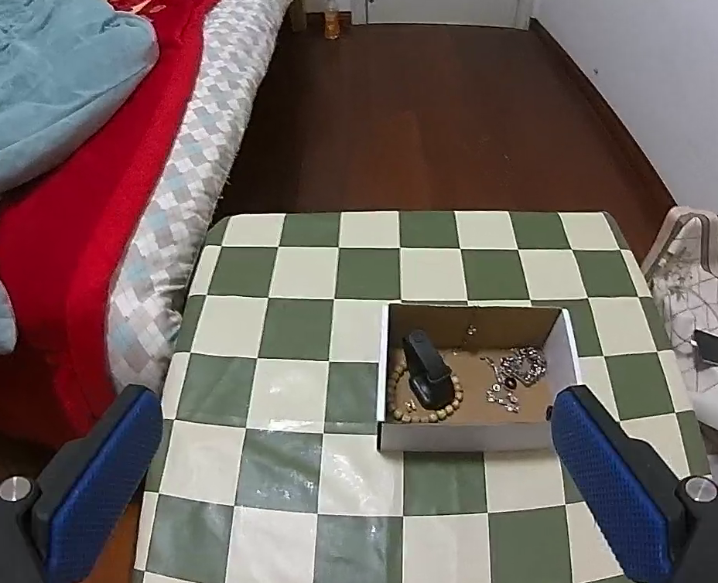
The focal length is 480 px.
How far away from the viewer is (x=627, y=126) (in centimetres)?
139.3

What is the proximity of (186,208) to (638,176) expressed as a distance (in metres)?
1.399

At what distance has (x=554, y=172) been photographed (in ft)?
4.524

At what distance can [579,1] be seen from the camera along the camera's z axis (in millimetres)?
1548

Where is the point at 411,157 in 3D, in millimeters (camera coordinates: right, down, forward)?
(163, -415, 1429)

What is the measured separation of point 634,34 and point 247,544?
5.599 ft

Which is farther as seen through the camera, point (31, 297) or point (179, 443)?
point (31, 297)

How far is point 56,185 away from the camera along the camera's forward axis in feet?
1.942

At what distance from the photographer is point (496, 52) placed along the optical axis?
193.0cm

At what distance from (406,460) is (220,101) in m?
0.719

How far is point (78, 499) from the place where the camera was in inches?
2.81

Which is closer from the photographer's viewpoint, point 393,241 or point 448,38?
point 393,241

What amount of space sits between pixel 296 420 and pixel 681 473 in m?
0.402

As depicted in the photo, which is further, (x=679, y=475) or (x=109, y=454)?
(x=679, y=475)

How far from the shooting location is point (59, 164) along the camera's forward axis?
2.047 ft

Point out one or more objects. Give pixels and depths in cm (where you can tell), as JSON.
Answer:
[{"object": "bead bracelet", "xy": [447, 410]}, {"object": "green-and-white checked table", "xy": [351, 537], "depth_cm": 37.5}]

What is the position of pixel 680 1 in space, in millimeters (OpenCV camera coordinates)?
(920, -792, 921)

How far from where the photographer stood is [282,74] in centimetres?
180.6
